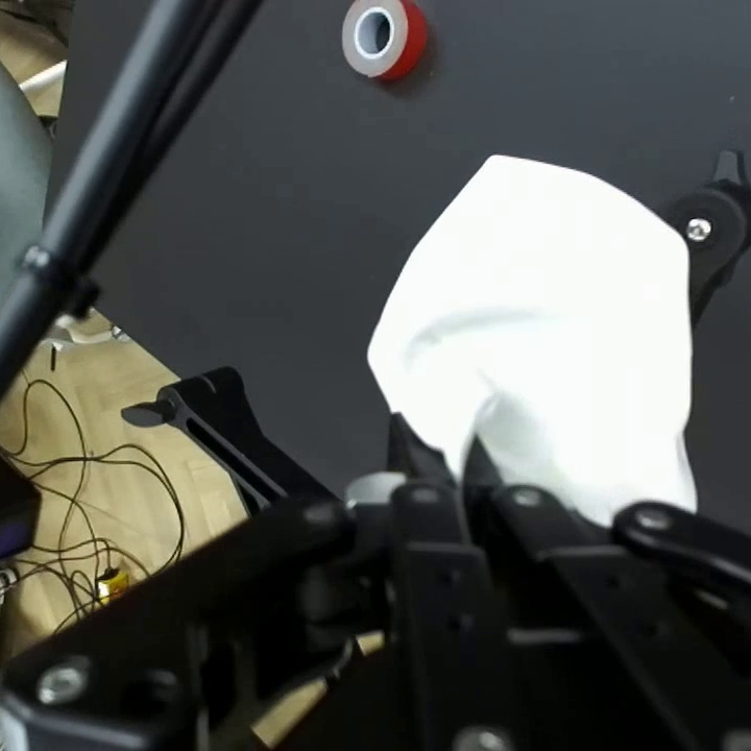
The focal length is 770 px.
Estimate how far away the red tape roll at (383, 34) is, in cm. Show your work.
True size ≈ 5.6 cm
Edge pixels: (342, 40), (426, 40)
Size in the image = 426 - 342 = 84 px
Depth = focal length * true size / size in the image = 770 * 5.6 / 84 = 51.3 cm
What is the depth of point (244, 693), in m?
0.106
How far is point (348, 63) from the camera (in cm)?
55.2
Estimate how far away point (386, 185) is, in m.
0.556
